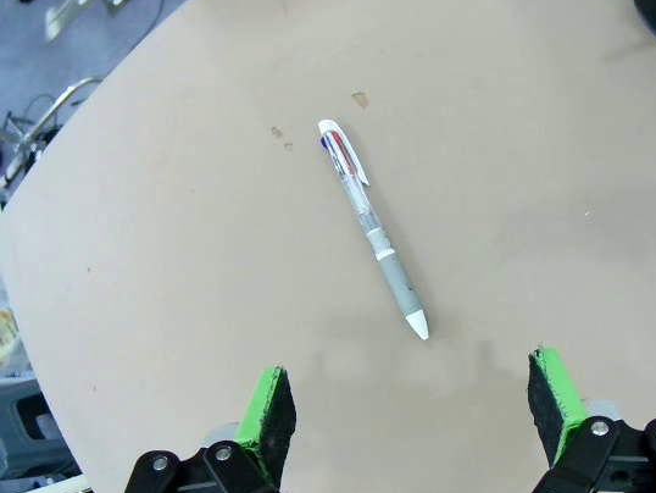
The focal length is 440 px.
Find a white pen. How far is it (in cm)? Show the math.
Pixel: (372, 228)
Endpoints: (326, 119), (427, 339)
Apparent size = √((427 - 326)² + (339 - 119)²) = 242 px
Physical size ≈ 14.2 cm
Distance = focal length × physical size / apparent size = 440 × 14.2 / 242 = 25.8 cm
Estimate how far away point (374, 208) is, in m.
0.256
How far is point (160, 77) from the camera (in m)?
0.296
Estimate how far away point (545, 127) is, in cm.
24.3
